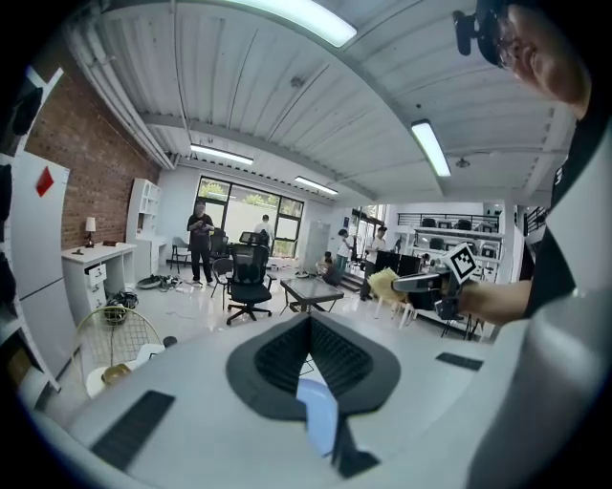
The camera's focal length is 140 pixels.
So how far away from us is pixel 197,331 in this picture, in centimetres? I'd estimate 130.0 cm.
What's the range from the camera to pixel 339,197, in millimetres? Around 4996 mm.
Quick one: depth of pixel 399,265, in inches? Maybe 89.3 in.
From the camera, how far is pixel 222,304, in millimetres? Roughly 2037 mm from the viewpoint.
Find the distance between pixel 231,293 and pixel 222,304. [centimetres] ~71.0 cm
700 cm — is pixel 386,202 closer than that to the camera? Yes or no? yes
